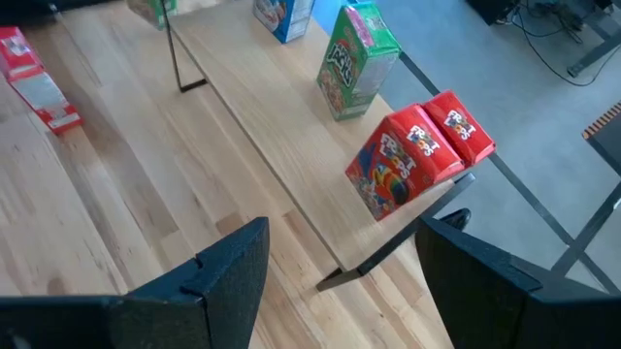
(1) How far sideways must you move the gripper to be aligned with the red box at (406,160)? Report lengths in mm. Tell me briefly.
Solution: Roughly 71 millimetres to the right.
(2) How far must the jaws travel forward to reach the level of the green cereal box at (363,51)? Report lengths in mm. Tell me briefly.
Solution: 247 millimetres along the approach axis.
(3) Shift needed to aim at the blue cereal box at (283,15), excluding any forward motion? Report lengths in mm. Tell me briefly.
Solution: 55 millimetres to the left and 109 millimetres up.
